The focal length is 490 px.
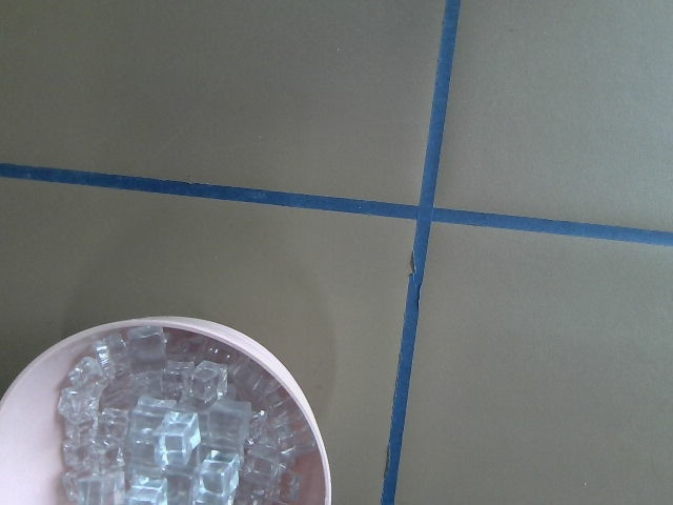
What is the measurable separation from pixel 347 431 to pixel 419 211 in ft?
0.581

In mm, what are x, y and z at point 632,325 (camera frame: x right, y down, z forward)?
(220, 56, 363)

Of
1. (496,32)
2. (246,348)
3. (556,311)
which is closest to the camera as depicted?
(246,348)

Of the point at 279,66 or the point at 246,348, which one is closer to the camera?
the point at 246,348

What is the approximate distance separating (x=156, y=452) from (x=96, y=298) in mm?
125

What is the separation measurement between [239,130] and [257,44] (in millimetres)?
61

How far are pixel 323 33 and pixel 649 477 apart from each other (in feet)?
1.366

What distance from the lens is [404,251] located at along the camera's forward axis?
0.358m

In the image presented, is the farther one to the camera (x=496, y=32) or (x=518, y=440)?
(x=518, y=440)

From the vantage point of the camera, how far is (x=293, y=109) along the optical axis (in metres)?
0.347

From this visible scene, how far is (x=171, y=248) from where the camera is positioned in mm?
361

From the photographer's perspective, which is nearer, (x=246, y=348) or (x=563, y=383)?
(x=246, y=348)

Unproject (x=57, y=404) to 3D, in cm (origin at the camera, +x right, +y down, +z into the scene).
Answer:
(-18.7, 10.2, 32.3)

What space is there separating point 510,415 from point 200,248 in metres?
0.267

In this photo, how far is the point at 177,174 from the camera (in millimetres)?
354

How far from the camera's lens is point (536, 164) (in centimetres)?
34.9

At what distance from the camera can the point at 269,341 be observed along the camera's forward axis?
1.207ft

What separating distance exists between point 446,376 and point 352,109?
210mm

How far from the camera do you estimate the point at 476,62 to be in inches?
13.40

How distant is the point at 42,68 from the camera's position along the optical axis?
0.346 meters

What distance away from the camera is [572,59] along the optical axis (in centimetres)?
33.9

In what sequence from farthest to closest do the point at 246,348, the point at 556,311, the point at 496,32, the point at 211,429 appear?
1. the point at 556,311
2. the point at 496,32
3. the point at 211,429
4. the point at 246,348

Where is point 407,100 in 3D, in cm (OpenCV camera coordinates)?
(4.9, -10.7, 34.5)
